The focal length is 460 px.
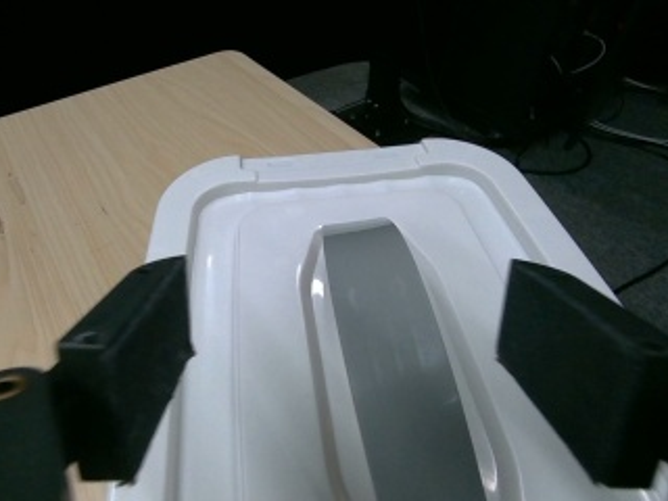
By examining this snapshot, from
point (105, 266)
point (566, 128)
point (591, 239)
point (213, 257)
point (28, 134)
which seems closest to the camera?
point (213, 257)

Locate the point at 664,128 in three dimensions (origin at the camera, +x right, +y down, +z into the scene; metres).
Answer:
(1.213, -0.450, 1.754)

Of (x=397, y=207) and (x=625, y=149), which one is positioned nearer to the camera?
(x=397, y=207)

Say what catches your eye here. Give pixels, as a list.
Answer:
- lid [245, 259]
- grey handle [391, 335]

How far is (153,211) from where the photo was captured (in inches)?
15.22

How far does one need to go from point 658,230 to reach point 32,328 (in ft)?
5.169

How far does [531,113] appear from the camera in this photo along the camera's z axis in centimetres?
156.9

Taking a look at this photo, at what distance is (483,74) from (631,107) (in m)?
0.762

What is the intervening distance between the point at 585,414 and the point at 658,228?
5.203 ft

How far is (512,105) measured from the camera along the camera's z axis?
152.2 centimetres

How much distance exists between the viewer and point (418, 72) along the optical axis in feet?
5.259

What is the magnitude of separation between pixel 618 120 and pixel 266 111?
5.729 ft

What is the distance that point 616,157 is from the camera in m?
1.617

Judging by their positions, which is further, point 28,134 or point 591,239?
point 591,239

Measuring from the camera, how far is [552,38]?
54.84 inches

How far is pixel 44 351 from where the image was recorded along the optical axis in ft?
0.949

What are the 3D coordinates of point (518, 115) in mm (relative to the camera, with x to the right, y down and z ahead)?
(603, -442, 1533)

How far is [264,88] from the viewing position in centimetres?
54.0
